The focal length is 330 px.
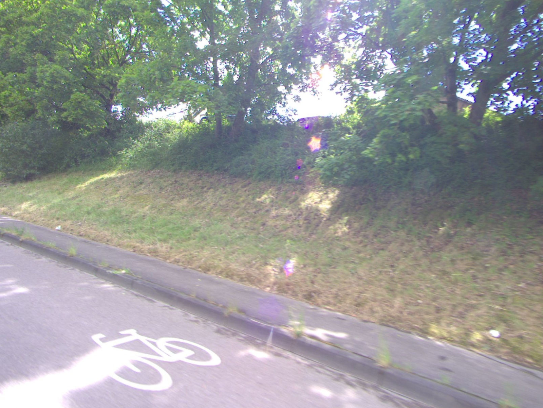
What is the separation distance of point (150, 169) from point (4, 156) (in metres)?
7.91

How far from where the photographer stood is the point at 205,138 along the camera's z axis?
15762 millimetres

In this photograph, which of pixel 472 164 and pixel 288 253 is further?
pixel 472 164

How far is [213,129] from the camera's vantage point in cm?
1781

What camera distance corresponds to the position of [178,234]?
8518 mm

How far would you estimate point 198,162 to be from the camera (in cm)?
1410

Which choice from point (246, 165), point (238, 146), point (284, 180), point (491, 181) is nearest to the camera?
point (491, 181)

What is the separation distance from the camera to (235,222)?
9056mm

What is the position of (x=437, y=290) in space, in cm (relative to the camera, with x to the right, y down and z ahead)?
(264, 132, 518)

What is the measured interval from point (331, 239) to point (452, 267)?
2.63 m

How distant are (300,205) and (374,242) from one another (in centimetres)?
279

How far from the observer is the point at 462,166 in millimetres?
8667

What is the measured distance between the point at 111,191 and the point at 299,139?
24.4ft

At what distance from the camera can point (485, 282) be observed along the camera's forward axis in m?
5.25

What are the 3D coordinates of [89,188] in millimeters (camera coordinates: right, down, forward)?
(-7250, -574, 13823)

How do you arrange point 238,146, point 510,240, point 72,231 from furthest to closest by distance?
point 238,146
point 72,231
point 510,240

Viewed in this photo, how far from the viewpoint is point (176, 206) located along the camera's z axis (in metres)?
10.9

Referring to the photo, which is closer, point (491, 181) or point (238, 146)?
point (491, 181)

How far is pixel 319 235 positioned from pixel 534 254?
4.18m

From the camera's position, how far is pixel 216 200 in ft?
35.5

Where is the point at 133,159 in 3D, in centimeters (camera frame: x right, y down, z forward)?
(-653, -200, 1636)

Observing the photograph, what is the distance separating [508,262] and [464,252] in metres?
0.73

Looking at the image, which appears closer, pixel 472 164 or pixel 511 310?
pixel 511 310
